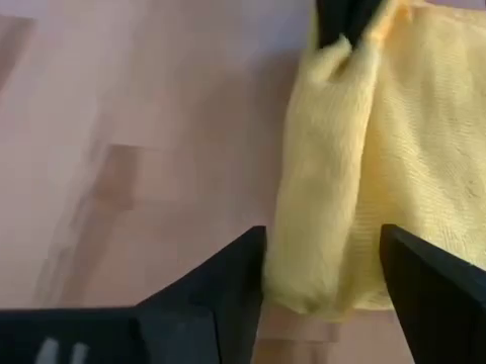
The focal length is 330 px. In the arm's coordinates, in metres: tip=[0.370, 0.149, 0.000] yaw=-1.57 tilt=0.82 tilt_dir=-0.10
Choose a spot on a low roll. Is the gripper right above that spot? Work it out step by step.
Low roll: pixel (320, 182)
Where the gripper would land: (323, 239)
Gap right in the image ≈ -0.003 m
Gap up in the image ≈ 0.016 m
Image right, in the arm's axes = (cos(yaw), sin(yaw)) = (cos(-1.57), sin(-1.57)) = (0.001, -1.000)
Image up, in the arm's axes = (-sin(yaw), cos(yaw)) = (1.000, 0.001)
Move = gap right × image right + gap up × image up = -0.003 × (0.001, -1.000) + 0.016 × (1.000, 0.001) = (0.016, 0.003) m
Target = tip + move = (0.370, 0.149) + (0.016, 0.003) = (0.386, 0.152) m
Distance to move = √(0.016² + 0.003²) = 0.016 m
Lined up (within 0.02 m)? 0.016 < 0.02, so yes
